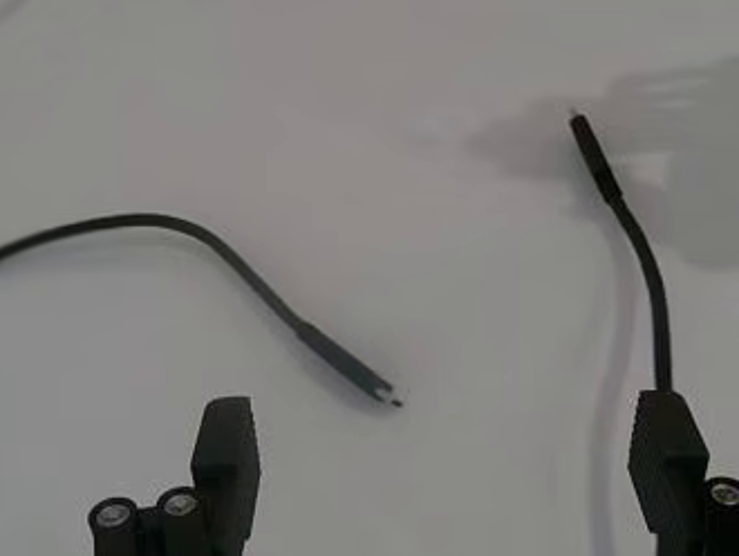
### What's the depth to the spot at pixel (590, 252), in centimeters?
31 centimeters

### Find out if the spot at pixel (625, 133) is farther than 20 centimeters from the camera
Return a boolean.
true

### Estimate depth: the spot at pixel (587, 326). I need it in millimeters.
290 millimeters

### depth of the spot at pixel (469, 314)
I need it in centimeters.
30 centimeters

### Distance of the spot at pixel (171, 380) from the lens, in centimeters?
29 centimeters

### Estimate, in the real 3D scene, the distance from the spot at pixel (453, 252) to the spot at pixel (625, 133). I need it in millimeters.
87 millimeters

